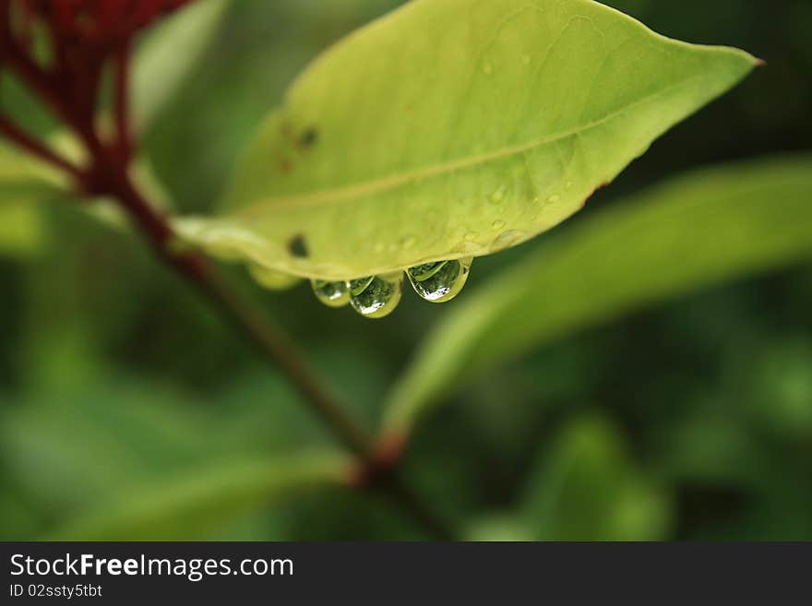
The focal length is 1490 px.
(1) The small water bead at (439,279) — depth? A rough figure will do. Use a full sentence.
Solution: The small water bead at (439,279) is at a depth of 10 centimeters.
